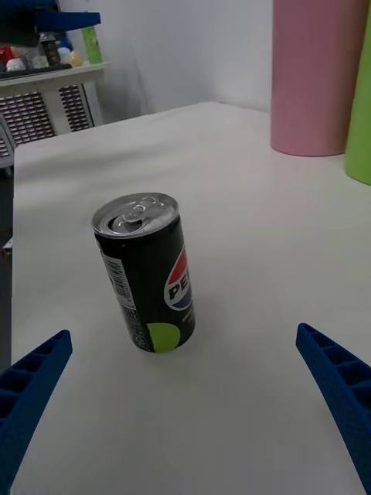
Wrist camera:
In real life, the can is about 11.2 cm long.
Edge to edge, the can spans 5.0 cm.
